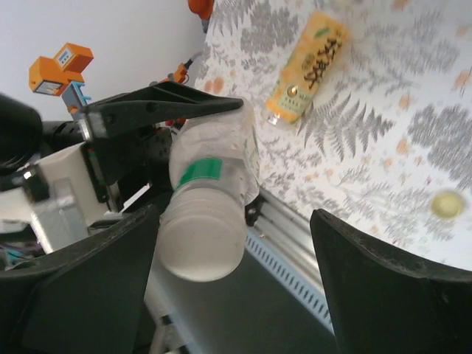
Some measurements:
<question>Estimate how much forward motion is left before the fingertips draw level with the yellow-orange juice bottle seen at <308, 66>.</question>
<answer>12.5 in</answer>
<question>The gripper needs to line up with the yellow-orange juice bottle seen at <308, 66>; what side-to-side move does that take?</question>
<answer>Right 4.1 in</answer>
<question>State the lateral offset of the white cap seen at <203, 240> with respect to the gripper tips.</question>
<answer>Left 0.5 in</answer>
